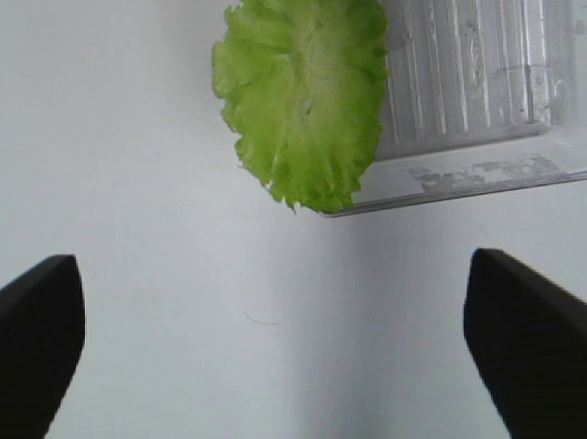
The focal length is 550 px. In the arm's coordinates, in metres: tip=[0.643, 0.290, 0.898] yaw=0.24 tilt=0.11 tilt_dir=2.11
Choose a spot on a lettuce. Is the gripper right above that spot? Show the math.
Lettuce: at (300, 75)
Where the gripper would land: (277, 168)
Offset right in the image ≈ 0.008 m
Offset up in the image ≈ 0.031 m
Image right, in the arm's axes = (cos(yaw), sin(yaw)) = (cos(0.24), sin(0.24)) = (0.971, 0.238)
Image up, in the arm's axes = (-sin(yaw), cos(yaw)) = (-0.238, 0.971)
Move = offset right × image right + offset up × image up = 0.008 × (0.971, 0.238) + 0.031 × (-0.238, 0.971) = (0.000, 0.032) m
Target = tip + move = (0.643, 0.290) + (0.000, 0.032) = (0.643, 0.322) m
Length of the move = √(0.000² + 0.032²) = 0.032 m
Lined up (within 0.02 m)? 0.032 ≥ 0.02, so no
